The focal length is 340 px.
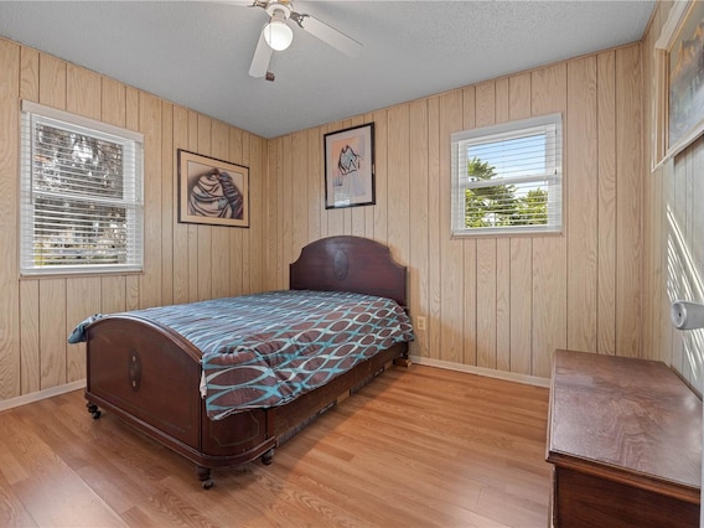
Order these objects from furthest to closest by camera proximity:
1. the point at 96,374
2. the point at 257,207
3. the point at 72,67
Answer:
the point at 257,207
the point at 72,67
the point at 96,374

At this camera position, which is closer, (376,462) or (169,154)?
(376,462)

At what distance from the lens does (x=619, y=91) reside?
95.6 inches

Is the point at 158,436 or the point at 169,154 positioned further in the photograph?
the point at 169,154

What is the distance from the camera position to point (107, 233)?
2751 mm

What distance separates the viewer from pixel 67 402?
7.51 feet

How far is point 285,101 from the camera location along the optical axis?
3.17m

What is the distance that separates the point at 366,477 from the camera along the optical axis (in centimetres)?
155

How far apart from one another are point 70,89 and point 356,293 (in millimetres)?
2875

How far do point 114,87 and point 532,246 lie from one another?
12.0 ft

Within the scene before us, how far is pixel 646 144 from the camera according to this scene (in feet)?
7.44

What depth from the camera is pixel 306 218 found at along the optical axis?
3900 mm

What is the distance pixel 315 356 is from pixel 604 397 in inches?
52.1

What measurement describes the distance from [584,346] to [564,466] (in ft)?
6.47

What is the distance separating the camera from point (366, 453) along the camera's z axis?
174cm

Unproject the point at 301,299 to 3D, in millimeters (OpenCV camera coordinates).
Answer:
(-454, 315, 2997)

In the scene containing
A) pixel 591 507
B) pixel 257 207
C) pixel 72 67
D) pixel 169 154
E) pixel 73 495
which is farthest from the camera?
pixel 257 207

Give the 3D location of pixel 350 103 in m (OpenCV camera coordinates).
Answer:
(-0.02, -1.55, 3.25)

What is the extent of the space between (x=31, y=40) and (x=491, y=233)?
143 inches

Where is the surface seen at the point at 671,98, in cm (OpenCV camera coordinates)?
(155, -81, 170)

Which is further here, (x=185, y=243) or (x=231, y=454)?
(x=185, y=243)

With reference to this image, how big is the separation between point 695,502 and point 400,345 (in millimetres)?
2315

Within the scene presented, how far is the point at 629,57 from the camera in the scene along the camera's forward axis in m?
2.40
